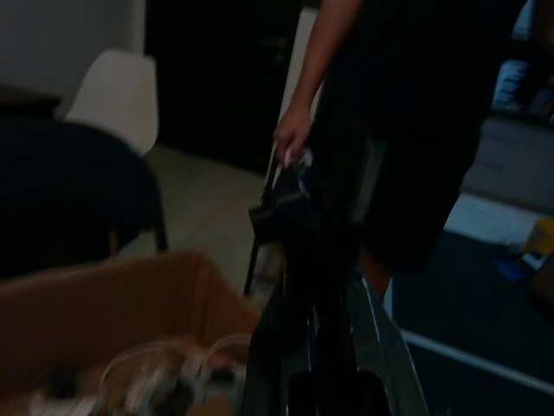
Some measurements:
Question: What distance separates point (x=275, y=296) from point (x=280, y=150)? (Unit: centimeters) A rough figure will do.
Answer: 76 centimeters

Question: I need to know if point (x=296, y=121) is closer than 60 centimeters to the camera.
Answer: no

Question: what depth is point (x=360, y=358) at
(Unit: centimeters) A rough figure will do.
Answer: 7 centimeters

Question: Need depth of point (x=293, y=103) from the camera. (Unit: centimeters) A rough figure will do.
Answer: 82 centimeters

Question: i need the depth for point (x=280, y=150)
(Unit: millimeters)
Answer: 833 millimeters

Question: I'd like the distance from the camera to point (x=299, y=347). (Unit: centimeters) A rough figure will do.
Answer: 7 centimeters

